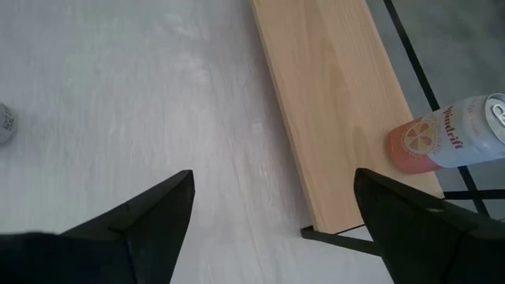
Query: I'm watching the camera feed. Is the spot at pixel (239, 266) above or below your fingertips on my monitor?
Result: below
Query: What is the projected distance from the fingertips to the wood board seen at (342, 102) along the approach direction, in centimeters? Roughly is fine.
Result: 25 centimeters
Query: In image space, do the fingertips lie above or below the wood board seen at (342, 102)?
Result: below
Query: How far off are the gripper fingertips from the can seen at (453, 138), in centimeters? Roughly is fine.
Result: 24 centimeters
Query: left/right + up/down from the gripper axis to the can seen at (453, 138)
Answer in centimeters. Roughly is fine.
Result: right 19 centimeters; down 3 centimeters
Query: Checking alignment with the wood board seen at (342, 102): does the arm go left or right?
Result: right
